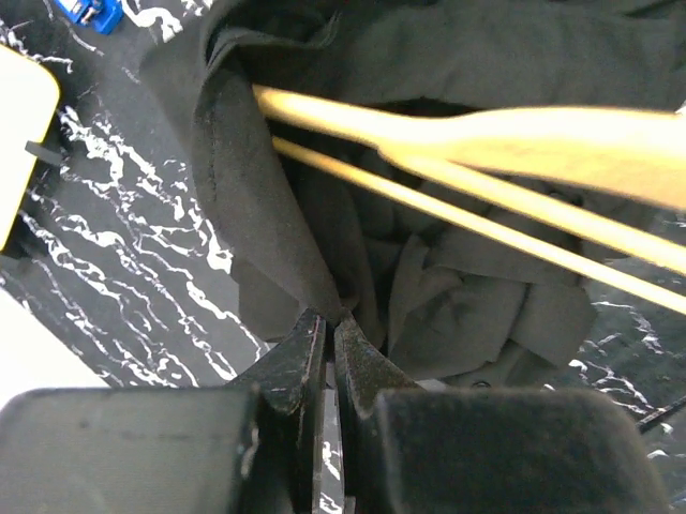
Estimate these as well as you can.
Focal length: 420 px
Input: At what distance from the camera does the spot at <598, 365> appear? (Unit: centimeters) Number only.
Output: 33.0
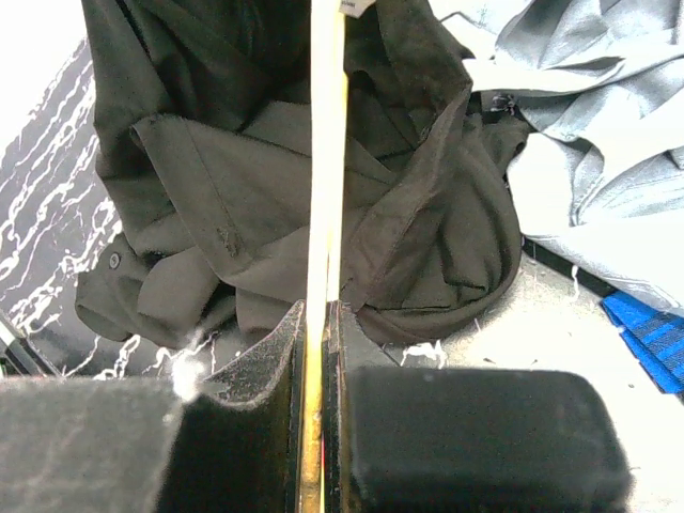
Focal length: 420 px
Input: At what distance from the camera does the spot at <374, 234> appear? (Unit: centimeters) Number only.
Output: 23.0
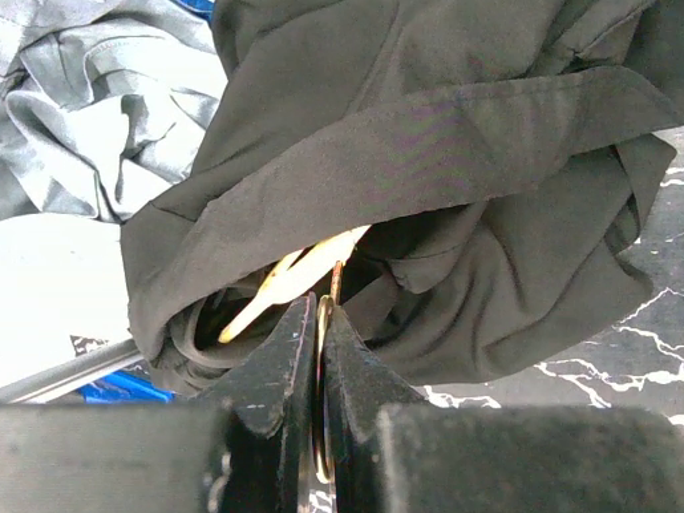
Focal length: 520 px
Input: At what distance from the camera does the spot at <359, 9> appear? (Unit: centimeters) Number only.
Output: 29.8
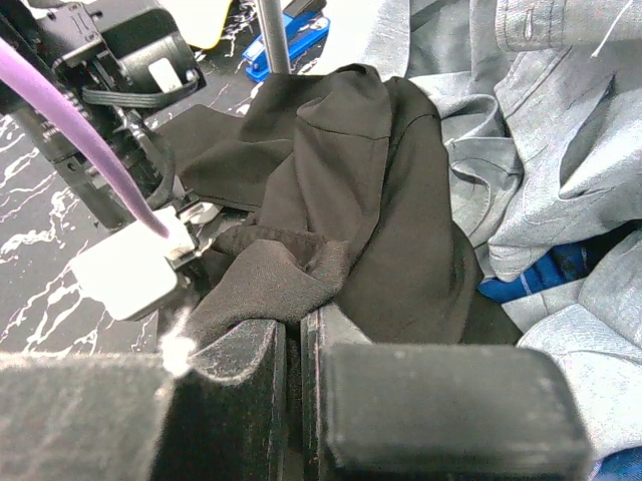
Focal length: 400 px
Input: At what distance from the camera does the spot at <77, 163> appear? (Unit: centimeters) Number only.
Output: 25.4
